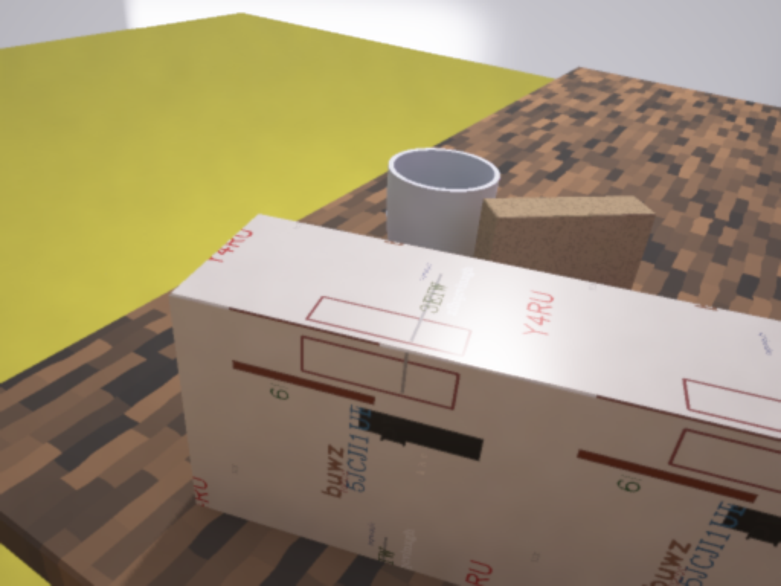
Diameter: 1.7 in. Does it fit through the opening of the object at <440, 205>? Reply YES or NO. YES.
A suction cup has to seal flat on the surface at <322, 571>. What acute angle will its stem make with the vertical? Approx. 0°.
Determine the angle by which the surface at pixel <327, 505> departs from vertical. Approx. 0°.
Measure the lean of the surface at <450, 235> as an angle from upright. Approx. 4°.
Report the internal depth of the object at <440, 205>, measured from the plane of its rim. Approx. 2.8 in.
